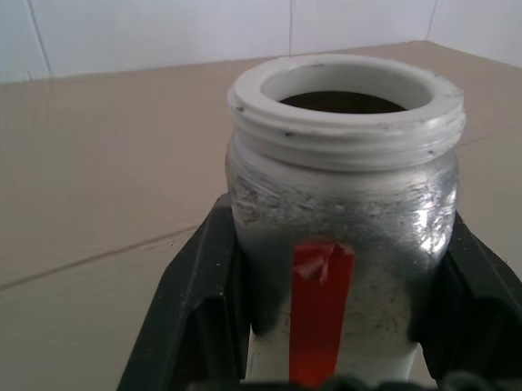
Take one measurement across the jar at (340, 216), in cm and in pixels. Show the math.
True size: about 3.9 cm
Opposite edges: (232, 205), (451, 228)
Apparent size = sqrt((451 - 232)^2 + (228 - 205)^2) = 220 px
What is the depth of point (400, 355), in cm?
7.2
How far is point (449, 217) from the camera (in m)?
0.06
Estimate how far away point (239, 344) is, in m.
0.06
